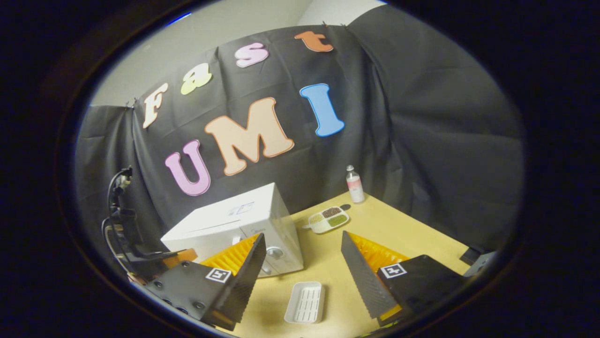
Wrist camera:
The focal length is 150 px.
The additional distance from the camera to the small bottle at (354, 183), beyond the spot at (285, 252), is 26.8cm.
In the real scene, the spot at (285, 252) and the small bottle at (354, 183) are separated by 40.5cm, point to point.
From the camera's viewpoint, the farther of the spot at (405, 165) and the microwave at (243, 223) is the spot at (405, 165).
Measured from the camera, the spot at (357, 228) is 46.6cm away.
